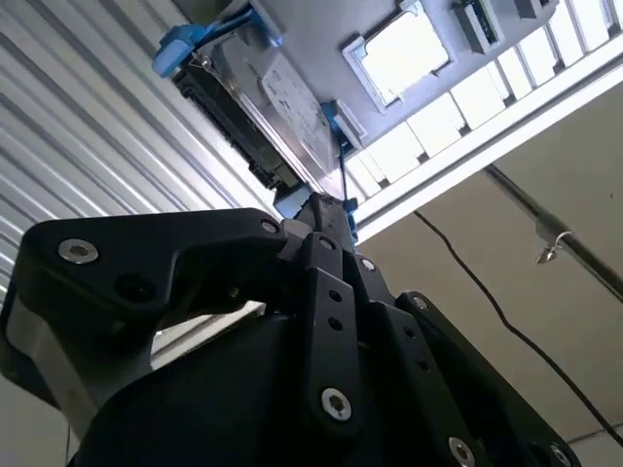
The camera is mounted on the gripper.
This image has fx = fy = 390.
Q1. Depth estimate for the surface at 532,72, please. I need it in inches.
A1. 11.7 inches.

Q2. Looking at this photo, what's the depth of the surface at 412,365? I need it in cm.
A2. 8.2 centimetres.

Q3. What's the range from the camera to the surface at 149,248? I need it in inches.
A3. 3.2 inches.

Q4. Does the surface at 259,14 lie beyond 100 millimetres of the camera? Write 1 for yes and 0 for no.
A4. 1

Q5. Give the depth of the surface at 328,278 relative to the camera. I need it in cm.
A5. 9.9 centimetres.

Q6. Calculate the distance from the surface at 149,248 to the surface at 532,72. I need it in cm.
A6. 32.6 centimetres.

